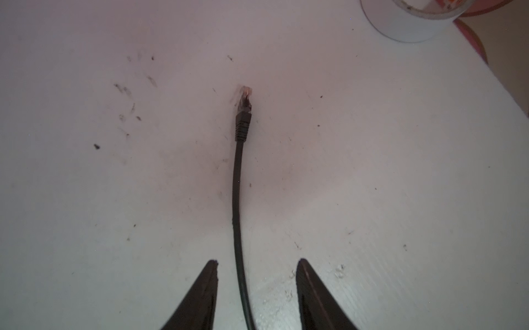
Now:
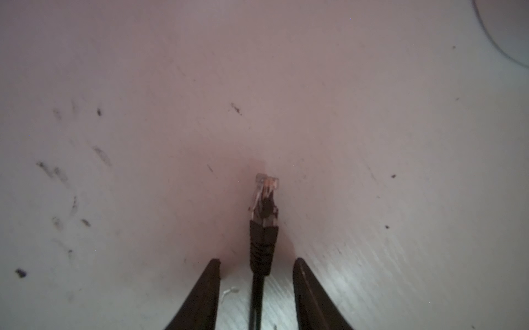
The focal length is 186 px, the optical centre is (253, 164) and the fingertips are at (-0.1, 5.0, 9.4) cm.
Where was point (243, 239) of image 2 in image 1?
[231, 128]
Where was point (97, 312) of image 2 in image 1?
[140, 171]
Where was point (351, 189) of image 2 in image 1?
[296, 103]
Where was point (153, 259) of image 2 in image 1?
[176, 140]
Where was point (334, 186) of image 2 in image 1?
[286, 101]
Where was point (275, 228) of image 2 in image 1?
[249, 114]
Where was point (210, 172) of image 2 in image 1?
[214, 91]
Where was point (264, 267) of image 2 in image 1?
[242, 134]
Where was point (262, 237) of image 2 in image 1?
[242, 117]
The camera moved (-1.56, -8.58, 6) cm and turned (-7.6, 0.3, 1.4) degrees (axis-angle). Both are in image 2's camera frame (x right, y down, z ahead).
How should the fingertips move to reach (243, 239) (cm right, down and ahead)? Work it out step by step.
In image 1: (231, 128)
Lens distortion: small
With the camera's turn undone = (231, 128) rotated by (7.6, -0.3, -1.4) degrees = (228, 102)
Parallax in y = 102 - 239 = -137 px
Pixels from centre = 102 - 164 = -62 px
Depth = (focal length * move down - pixels from centre * move ahead) / parallax = (186 * (-8.58) - (-62) * 6) / (-137) = (-1595.88 - (-372)) / (-137) = -1223.88 / (-137) = 8.9 cm
Right of the camera ~ -0.5 cm
Down from the camera ~ 3.4 cm
Offset = (right, down, depth) - fingertips = (-0.5, 3.4, 8.9) - (-0.1, 5.0, 9.4) = (-0.4, -1.6, -0.5) cm
Between the fingers? maybe
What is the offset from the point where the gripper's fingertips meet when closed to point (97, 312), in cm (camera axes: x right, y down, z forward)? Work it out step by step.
In image 1: (140, 171)
Lens distortion: small
With the camera's turn undone = (140, 171) rotated by (7.6, -0.3, -1.4) degrees = (138, 149)
Parallax in y = 149 - 312 = -163 px
Pixels from centre = 149 - 164 = -15 px
Depth = (focal length * move down - pixels from centre * move ahead) / parallax = (186 * (-8.58) - (-15) * 6) / (-163) = (-1595.88 - (-90)) / (-163) = -1505.88 / (-163) = 9.2 cm
Right of the camera ~ -7.7 cm
Down from the camera ~ 7.0 cm
Offset = (right, down, depth) - fingertips = (-7.7, 7.0, 9.2) - (-0.1, 5.0, 9.4) = (-7.6, 2.0, -0.2) cm
Between the fingers? no
